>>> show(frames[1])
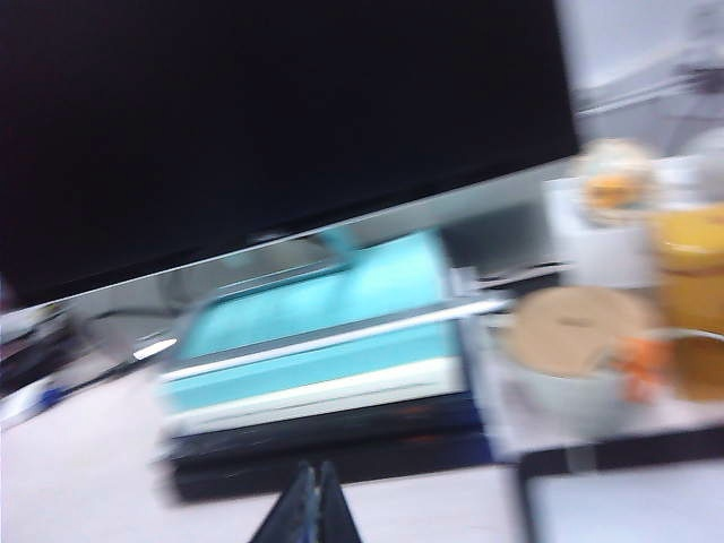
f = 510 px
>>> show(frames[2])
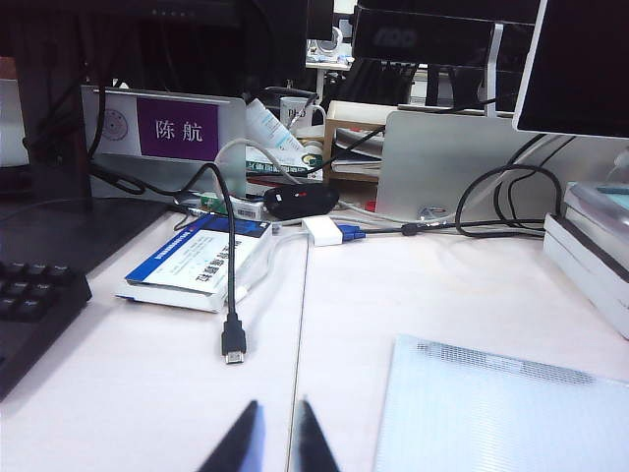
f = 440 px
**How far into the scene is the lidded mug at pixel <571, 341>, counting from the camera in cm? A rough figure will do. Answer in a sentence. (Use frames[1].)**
Looking through the camera, the lidded mug at pixel <571, 341> is about 37 centimetres away.

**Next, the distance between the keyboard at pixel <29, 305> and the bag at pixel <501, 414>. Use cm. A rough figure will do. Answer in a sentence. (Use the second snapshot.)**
The real-world distance between the keyboard at pixel <29, 305> and the bag at pixel <501, 414> is approximately 38 centimetres.

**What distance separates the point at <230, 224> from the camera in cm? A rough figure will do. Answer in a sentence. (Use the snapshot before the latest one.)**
Along the camera's viewing axis, the point at <230, 224> is 43 centimetres out.

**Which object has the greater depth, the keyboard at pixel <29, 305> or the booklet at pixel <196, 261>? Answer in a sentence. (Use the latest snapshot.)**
Between the keyboard at pixel <29, 305> and the booklet at pixel <196, 261>, the object deeper in the scene is the booklet.

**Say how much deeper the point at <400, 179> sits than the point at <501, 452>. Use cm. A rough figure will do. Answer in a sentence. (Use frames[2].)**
Compared with the point at <501, 452>, the point at <400, 179> is farther from the lens by 35 centimetres.

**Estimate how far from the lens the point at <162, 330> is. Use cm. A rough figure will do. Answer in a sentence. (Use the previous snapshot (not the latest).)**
From where the picture was taken, the point at <162, 330> is about 70 centimetres away.

